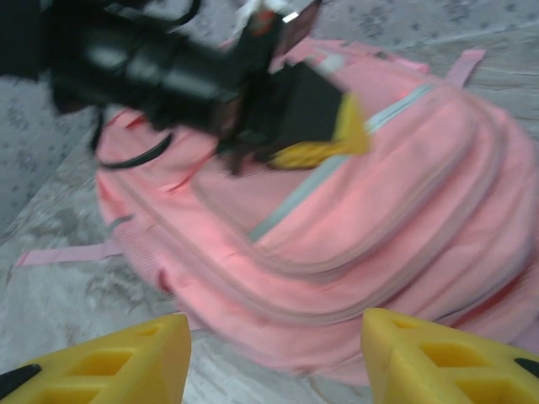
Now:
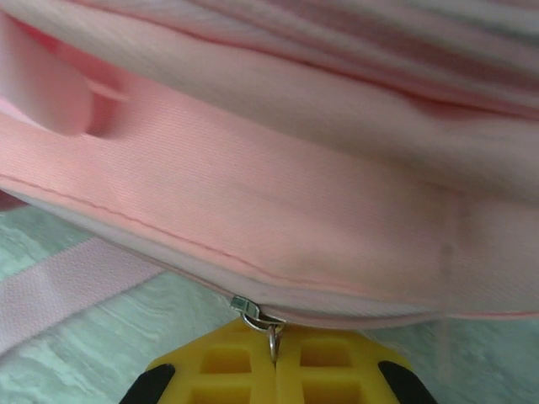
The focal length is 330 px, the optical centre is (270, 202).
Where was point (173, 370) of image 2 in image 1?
on the gripper
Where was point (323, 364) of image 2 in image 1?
on the gripper
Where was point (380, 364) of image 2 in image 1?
on the gripper
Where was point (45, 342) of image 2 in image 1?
out of view
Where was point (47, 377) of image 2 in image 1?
out of view
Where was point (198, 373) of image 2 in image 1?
on the gripper
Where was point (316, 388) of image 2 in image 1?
on the gripper
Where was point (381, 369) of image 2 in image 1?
on the gripper
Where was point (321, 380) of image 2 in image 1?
on the gripper
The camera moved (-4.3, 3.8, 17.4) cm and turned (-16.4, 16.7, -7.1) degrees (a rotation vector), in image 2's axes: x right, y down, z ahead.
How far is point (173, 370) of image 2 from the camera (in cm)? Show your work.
In image 1: it moves with the camera, so can't triangulate
Depth ≈ 6.2 cm
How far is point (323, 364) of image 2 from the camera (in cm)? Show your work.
In image 1: it moves with the camera, so can't triangulate
Depth ≈ 7.3 cm
